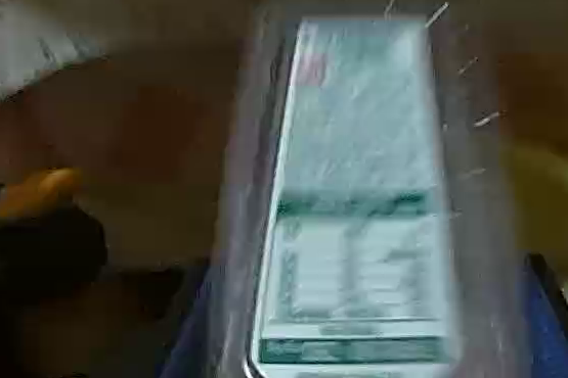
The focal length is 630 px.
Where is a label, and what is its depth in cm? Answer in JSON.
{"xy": [358, 296], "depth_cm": 9.2}
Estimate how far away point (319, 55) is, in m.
0.123
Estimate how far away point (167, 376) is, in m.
0.081
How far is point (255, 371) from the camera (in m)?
0.087
